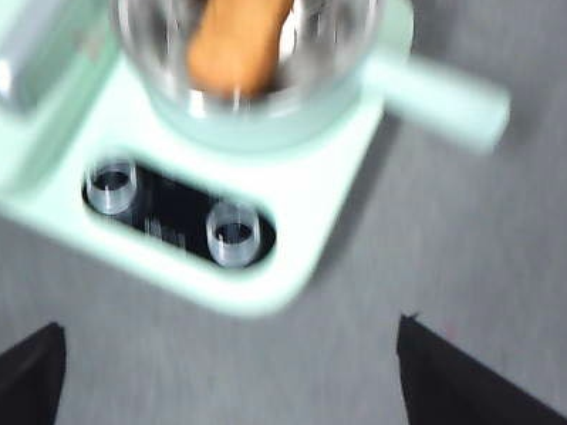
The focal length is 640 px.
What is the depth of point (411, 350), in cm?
11.2
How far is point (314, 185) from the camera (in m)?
0.410
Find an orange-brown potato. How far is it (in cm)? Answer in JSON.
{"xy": [233, 51], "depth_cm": 35.5}
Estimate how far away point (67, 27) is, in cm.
41.0
